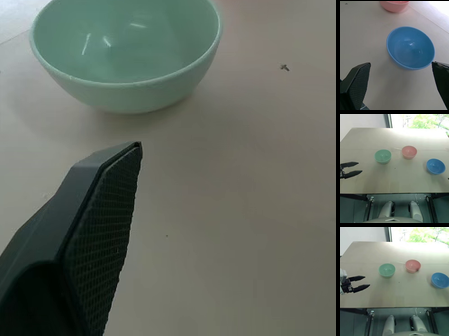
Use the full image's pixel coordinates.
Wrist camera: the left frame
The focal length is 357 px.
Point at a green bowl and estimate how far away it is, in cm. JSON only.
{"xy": [126, 42], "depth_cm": 29.6}
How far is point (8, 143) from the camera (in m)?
0.235
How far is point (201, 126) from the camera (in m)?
0.251
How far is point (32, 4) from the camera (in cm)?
35.1
